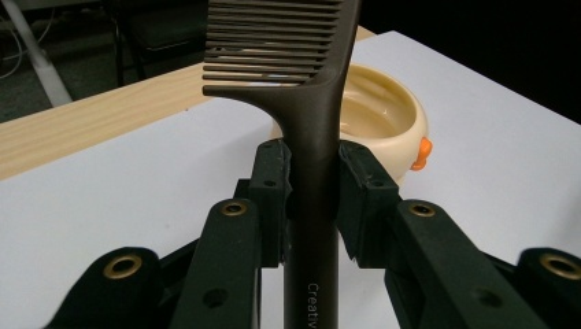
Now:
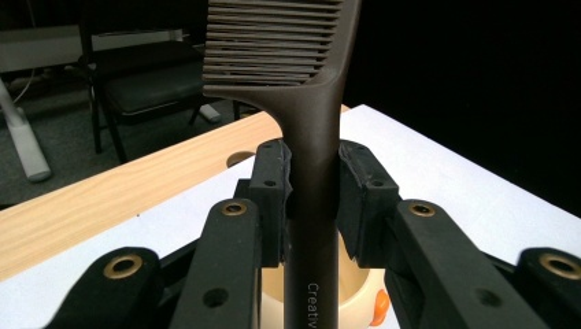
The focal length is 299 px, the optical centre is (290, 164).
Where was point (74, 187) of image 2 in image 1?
[123, 88]
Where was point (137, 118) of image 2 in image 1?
[162, 54]
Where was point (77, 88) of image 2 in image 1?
[96, 32]
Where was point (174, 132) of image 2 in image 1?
hidden
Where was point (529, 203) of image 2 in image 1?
[558, 124]
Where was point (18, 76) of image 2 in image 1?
[38, 18]
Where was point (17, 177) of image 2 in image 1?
hidden
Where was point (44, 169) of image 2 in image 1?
hidden
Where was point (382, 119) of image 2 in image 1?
[414, 45]
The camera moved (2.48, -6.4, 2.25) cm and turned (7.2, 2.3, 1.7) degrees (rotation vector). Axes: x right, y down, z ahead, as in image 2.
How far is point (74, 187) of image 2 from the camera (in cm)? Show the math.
In image 1: (123, 88)
Lens distortion: small
Without the rotation = (123, 88) rotated by (-7.2, -2.3, -1.7) degrees = (109, 131)
Parallax in y = 131 − 187 = -56 px
Pixels from centre = 131 − 164 = -33 px
Depth = (focal length × move down − pixels from centre × move ahead) / parallax = (299 × (-6.4) − (-33) × 2.25) / (-56) = (-1913.6 − (-74.25)) / (-56) = -1839.35 / (-56) = 32.8 cm
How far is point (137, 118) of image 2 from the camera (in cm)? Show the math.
In image 1: (162, 54)
Lens distortion: small
Without the rotation = (162, 54) rotated by (-7.2, -2.3, -1.7) degrees = (150, 97)
Parallax in y = 97 − 118 = -21 px
Pixels from centre = 97 − 164 = -67 px
Depth = (focal length × move down − pixels from centre × move ahead) / parallax = (299 × (-6.4) − (-67) × 2.25) / (-21) = (-1913.6 − (-150.75)) / (-21) = -1762.85 / (-21) = 83.9 cm
